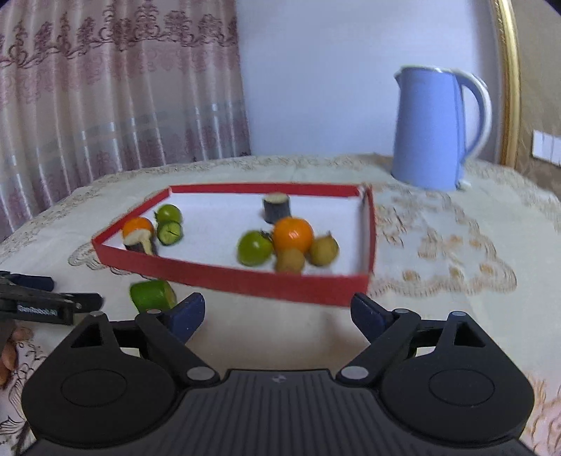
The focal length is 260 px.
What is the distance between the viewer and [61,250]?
0.309 m

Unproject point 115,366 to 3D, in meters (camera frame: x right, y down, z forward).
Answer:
(-0.042, 0.034, 0.051)

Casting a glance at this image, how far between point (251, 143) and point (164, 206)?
43.83 inches

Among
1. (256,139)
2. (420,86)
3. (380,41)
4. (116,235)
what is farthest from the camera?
(256,139)

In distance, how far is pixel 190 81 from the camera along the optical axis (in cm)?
101.3

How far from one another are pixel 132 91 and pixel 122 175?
465 millimetres

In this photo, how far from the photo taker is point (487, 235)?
26.2 centimetres

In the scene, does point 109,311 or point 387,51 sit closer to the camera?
point 109,311

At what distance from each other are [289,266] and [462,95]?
1.380 feet

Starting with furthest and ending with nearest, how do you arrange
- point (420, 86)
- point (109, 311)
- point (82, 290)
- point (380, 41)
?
point (380, 41), point (420, 86), point (82, 290), point (109, 311)

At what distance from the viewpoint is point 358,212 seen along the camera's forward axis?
12.88 inches

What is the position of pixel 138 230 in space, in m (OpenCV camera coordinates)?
(-0.158, -0.003, 0.265)

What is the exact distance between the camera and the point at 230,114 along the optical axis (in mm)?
1256

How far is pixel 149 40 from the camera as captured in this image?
741 millimetres

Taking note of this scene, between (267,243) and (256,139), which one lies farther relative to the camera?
(256,139)

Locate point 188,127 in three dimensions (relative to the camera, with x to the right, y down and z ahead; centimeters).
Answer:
(-41.2, -48.2, 107.7)

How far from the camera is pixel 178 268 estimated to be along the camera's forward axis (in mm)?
217

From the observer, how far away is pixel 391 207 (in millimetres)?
349

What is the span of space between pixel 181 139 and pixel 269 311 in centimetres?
104.9

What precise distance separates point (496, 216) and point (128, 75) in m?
1.236

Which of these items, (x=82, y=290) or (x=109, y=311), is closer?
(x=109, y=311)

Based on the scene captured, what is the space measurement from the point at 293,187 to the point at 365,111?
812 millimetres

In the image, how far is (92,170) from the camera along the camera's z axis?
81.2 centimetres
